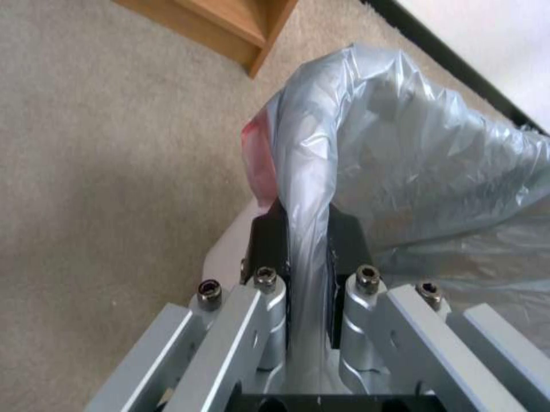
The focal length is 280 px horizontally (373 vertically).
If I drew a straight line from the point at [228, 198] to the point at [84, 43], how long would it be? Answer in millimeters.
248

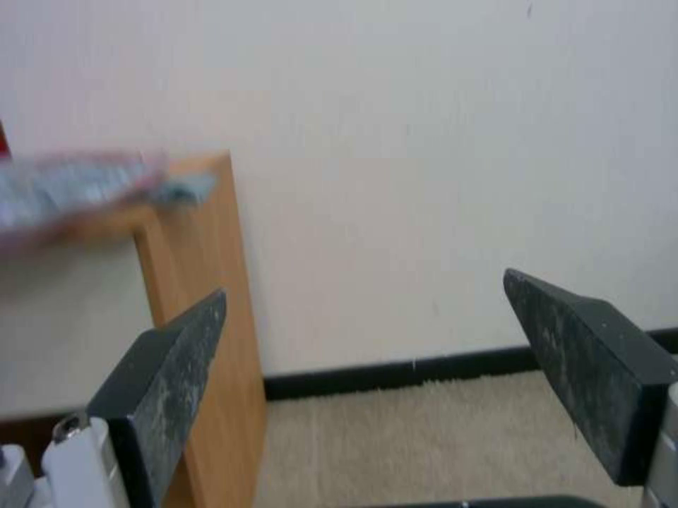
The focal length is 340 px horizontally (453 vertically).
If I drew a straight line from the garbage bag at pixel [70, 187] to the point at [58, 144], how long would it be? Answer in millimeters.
395

